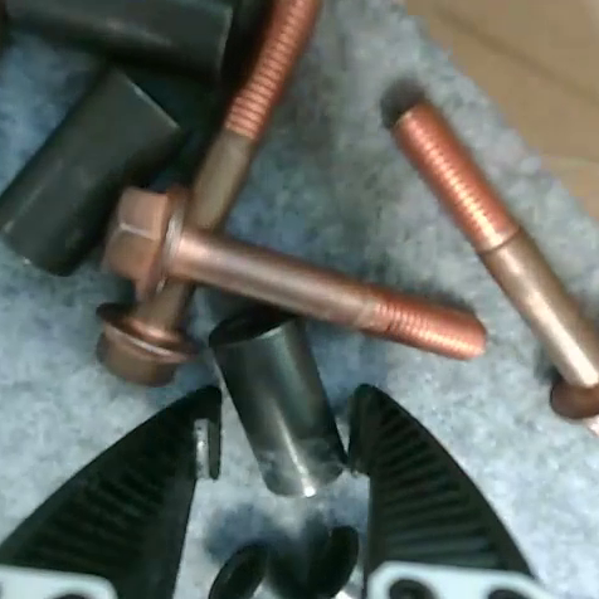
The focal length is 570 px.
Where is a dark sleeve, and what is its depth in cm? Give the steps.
Position in the image: (281, 400)
Edges: (247, 311), (310, 496)
Size in the image = √((310 − 247)² + (496 − 311)²) = 195 px
Actual size ≈ 3.8 cm
Depth = focal length × actual size / size in the image = 570 × 3.8 / 195 = 11.1 cm
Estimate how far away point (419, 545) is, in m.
0.08
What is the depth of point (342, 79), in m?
0.11
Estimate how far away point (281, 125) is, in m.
0.11
